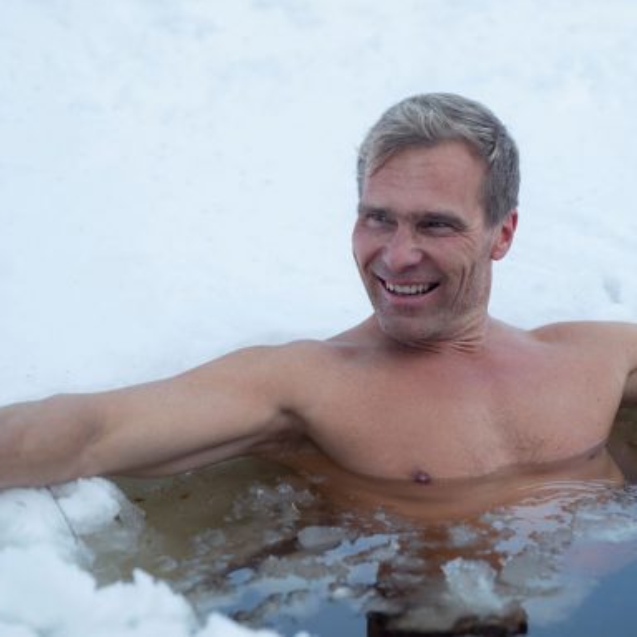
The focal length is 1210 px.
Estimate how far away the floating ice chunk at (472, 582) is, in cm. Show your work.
Opposite edges: (444, 597), (511, 597)
True size: about 16.3 cm
Size in pixels = 511 - 444 = 67 px
Distance from the camera = focal length * true size / size in pixels = 1210 * 16.3 / 67 = 294.4 cm
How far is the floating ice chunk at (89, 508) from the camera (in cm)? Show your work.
Opposite edges: (66, 524), (141, 509)
True size: about 19.5 cm
Size in pixels = sqrt((141 - 66)^2 + (524 - 509)^2) = 76 px
Distance from the camera = focal length * true size / size in pixels = 1210 * 19.5 / 76 = 310.5 cm
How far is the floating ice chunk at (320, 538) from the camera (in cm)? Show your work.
Opposite edges: (296, 539), (344, 536)
True size: about 12.7 cm
Size in pixels = sqrt((344 - 296)^2 + (539 - 536)^2) = 48 px
Distance from the camera = focal length * true size / size in pixels = 1210 * 12.7 / 48 = 320.1 cm
